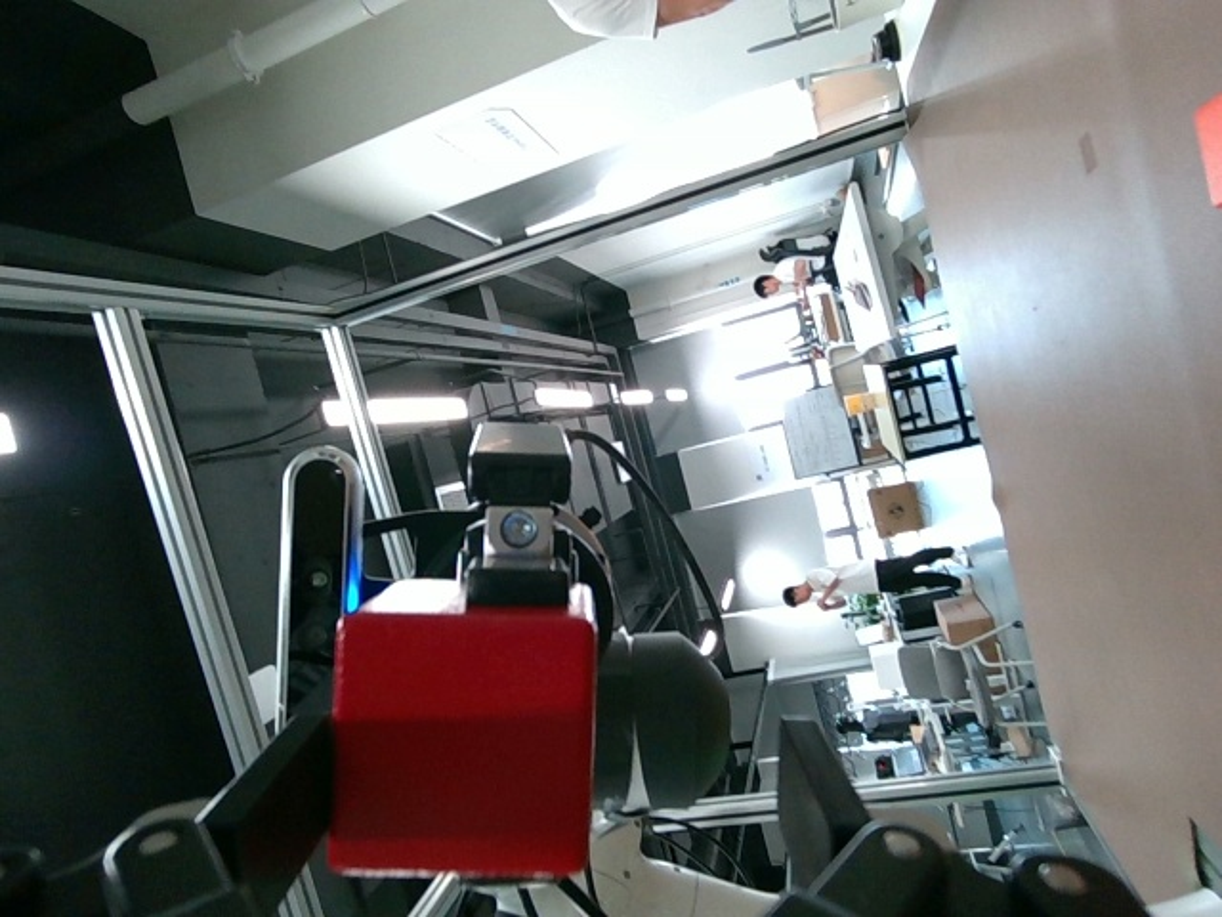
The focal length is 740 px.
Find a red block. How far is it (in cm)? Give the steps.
Location: (464, 711)
Edge pixels: (459, 873), (466, 613)
Span in pixels = √((466 - 459)² + (873 - 613)²) = 260 px
Physical span ≈ 4.9 cm
Depth = focal length × physical span / span in pixels = 740 × 4.9 / 260 = 13.9 cm
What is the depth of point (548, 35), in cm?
259.7
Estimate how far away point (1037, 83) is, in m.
0.658
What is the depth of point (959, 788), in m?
1.347
